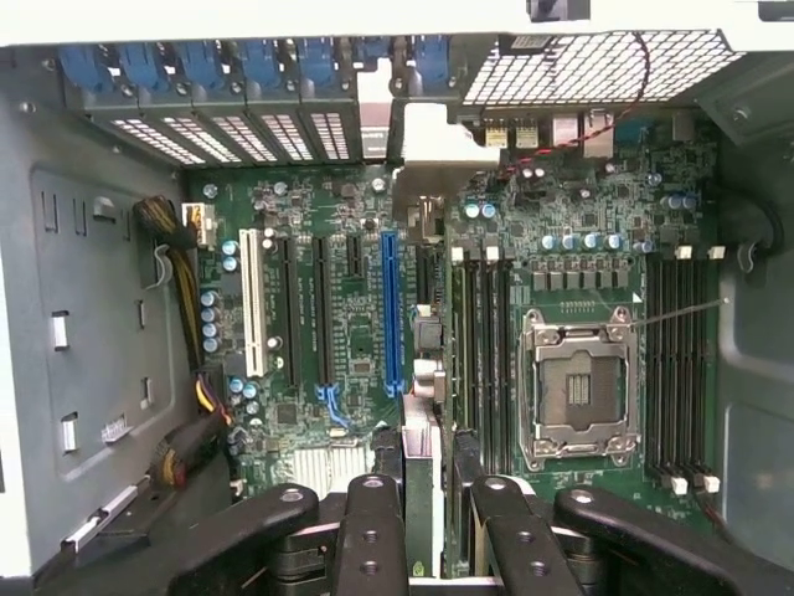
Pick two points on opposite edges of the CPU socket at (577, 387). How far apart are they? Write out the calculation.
Real size: about 8.4 cm
Endpoints: (576, 323), (579, 456)
Size in the image = sqrt((579 - 576)^2 + (456 - 323)^2) = 133 px
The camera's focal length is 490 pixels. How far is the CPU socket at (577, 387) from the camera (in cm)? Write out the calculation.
Distance = focal length * real size / size in the image = 490 * 8.4 / 133 = 30.9 cm
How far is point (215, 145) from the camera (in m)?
0.24
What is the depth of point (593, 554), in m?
0.10
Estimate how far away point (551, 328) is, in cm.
30.0
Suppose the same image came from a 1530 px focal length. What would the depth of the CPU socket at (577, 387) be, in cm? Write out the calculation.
Distance = focal length * real size / size in the image = 1530 * 8.4 / 133 = 96.6 cm
